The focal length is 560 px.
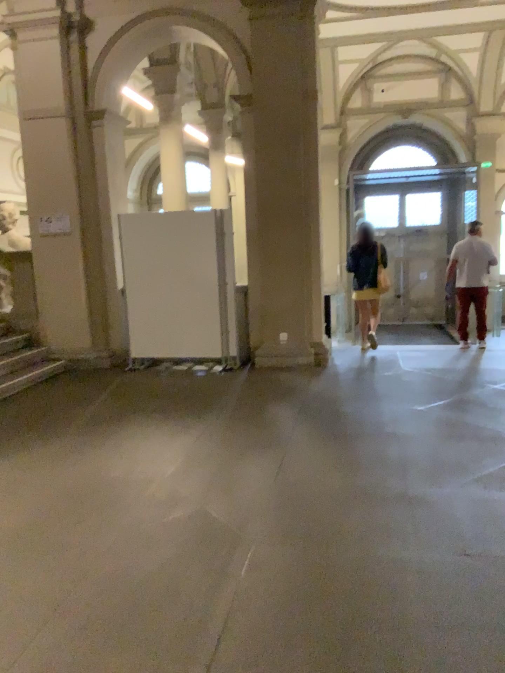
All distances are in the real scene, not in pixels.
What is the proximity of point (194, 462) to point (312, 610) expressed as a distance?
177cm

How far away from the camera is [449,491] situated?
3297 mm

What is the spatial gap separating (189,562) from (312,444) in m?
1.71

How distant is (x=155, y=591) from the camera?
8.11ft

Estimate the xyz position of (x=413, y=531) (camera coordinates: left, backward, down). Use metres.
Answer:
(-0.82, -2.88, 1.01)

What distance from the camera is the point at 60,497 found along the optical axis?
346 centimetres

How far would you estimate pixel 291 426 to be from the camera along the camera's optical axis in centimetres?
465

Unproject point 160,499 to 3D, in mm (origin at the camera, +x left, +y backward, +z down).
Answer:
(559, -3371, 991)

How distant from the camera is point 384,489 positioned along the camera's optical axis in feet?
11.1

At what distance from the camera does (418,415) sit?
472cm

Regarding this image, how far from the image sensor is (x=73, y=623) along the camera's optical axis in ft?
7.49

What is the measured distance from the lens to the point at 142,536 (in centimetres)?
295

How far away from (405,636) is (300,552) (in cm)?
70

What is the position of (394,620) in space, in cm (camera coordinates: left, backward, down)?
(-56, -222, 113)

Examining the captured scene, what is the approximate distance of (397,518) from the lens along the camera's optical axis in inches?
119

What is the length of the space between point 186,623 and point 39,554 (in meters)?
0.97
